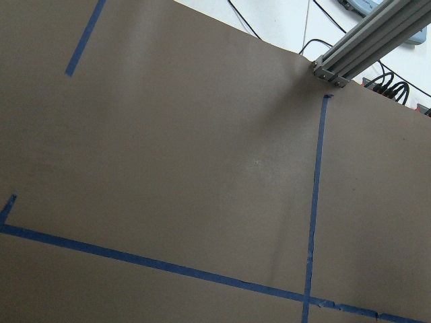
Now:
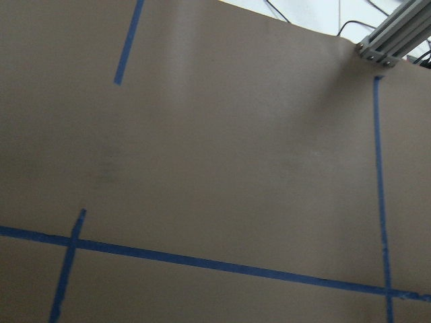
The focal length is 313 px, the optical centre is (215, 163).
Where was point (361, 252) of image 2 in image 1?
[286, 259]
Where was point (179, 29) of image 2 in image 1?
[138, 27]
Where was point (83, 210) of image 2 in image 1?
[13, 196]
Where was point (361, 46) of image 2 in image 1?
[315, 65]
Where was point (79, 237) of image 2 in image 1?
[5, 222]
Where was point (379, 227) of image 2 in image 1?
[307, 237]
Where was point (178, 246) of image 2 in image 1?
[107, 239]
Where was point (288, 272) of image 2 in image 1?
[213, 272]
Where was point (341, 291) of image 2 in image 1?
[262, 294]
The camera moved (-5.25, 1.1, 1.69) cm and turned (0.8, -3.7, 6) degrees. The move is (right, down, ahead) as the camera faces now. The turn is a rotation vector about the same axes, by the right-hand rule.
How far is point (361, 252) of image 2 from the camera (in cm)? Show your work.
Match in image 1: (286, 259)
Lens distortion: small
Corrected for the turn = (286, 259) rotated by (-0.8, 3.7, -6) degrees = (318, 256)
Disparity in x = 318 - 361 = -43 px
Pixels from centre = 318 - 215 = 103 px
Depth = (focal length * move right - pixels from centre * move ahead) / disparity = (313 * (-5.25) - 103 * 1.69) / (-43) = (-1643.25 - 174.07) / (-43) = -1817.32 / (-43) = 42.3 cm
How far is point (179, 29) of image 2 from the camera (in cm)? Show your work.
Match in image 1: (138, 27)
Lens distortion: small
Corrected for the turn = (138, 27) rotated by (-0.8, 3.7, -6) degrees = (146, 42)
Disparity in x = 146 - 179 = -33 px
Pixels from centre = 146 - 215 = -69 px
Depth = (focal length * move right - pixels from centre * move ahead) / disparity = (313 * (-5.25) - (-69) * 1.69) / (-33) = (-1643.25 - (-116.61)) / (-33) = -1526.64 / (-33) = 46.3 cm
